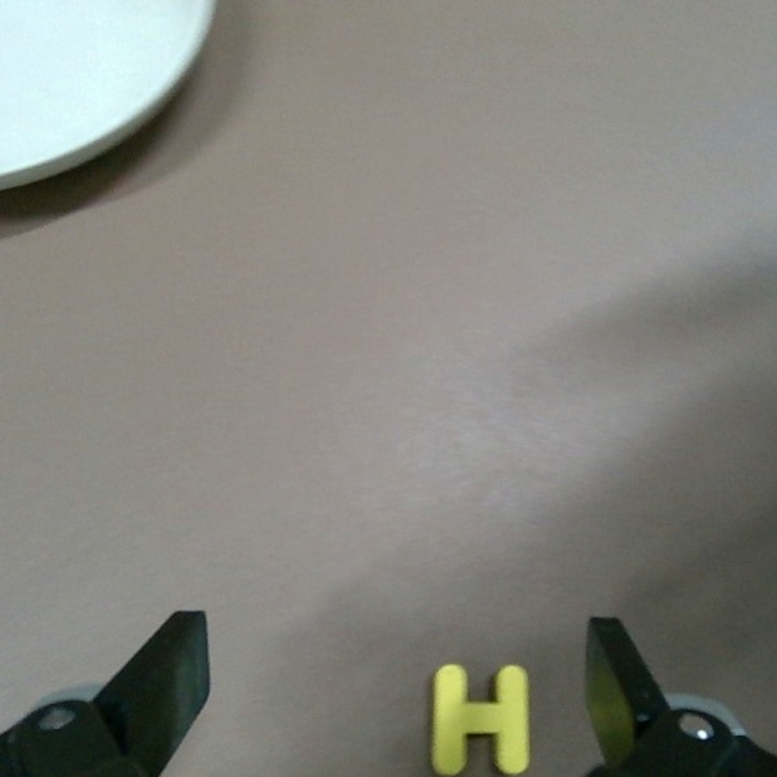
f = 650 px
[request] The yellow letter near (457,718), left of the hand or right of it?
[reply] Right.
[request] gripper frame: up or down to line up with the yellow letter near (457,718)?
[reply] Down.
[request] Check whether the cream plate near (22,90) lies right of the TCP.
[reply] Nope.
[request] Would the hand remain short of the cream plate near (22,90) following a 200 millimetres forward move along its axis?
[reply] Nope.
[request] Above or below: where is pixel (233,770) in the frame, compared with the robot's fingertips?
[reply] Below.
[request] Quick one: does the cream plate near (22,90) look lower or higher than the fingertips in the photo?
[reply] Higher.
